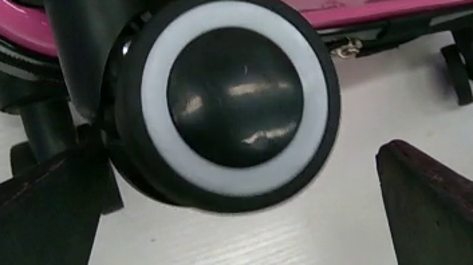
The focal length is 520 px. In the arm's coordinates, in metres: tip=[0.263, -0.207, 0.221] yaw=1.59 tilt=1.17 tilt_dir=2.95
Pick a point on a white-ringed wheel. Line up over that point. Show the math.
White-ringed wheel: at (233, 98)
Spot straight below the gripper: (243, 138)
Offset right in the picture ≈ -0.018 m
Offset up in the picture ≈ 0.003 m
Picture right, in the arm's axes = (cos(yaw), sin(yaw)) = (cos(1.59), sin(1.59)) = (-0.019, 1.000)
Picture up, in the arm's axes = (-sin(yaw), cos(yaw)) = (-1.000, -0.019)
Move = offset right × picture right + offset up × picture up = -0.018 × (-0.019, 1.000) + 0.003 × (-1.000, -0.019) = (-0.003, -0.018) m
New position = tip + move = (0.263, -0.207) + (-0.003, -0.018) = (0.260, -0.225) m
Length of the move = √((-0.003)² + (-0.018)²) = 0.018 m
Lined up before moving (within 0.02 m)? 0.018 < 0.02, so yes
